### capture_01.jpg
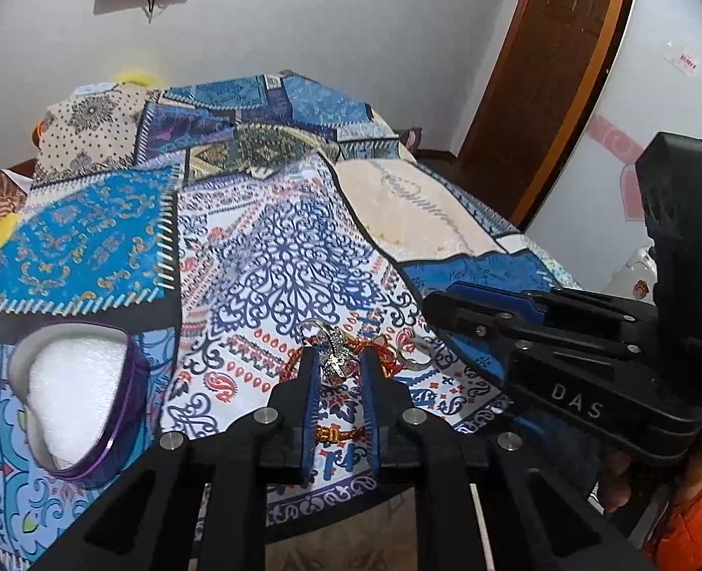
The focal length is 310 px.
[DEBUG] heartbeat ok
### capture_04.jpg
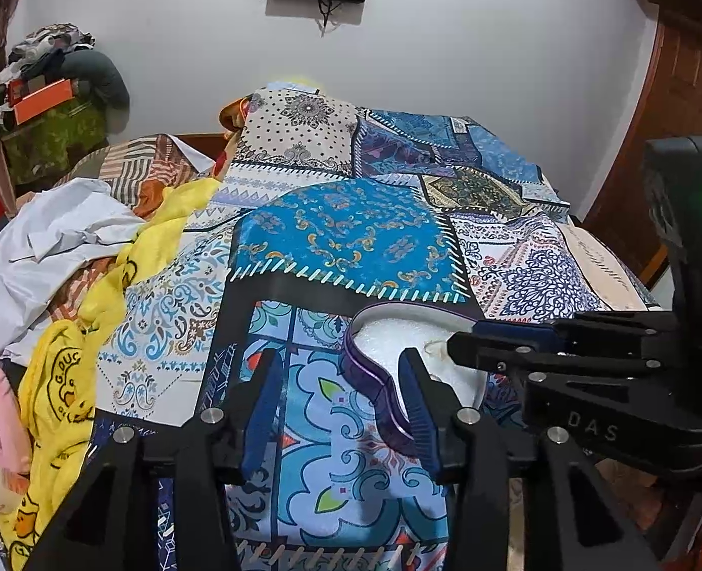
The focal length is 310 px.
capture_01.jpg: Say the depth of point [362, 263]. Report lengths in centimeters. 22.0 centimeters.
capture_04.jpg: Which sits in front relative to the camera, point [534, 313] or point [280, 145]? Point [534, 313].
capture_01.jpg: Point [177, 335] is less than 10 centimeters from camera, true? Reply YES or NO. NO.
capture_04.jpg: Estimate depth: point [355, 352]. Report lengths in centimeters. 18.1 centimeters.
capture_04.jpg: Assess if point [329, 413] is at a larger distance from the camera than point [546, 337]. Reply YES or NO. YES.
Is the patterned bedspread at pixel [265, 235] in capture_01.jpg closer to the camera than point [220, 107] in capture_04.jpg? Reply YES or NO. YES.
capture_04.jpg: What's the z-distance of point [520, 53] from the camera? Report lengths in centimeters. 107.5 centimeters.
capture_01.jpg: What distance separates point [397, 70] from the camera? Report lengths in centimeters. 143.7 centimeters.
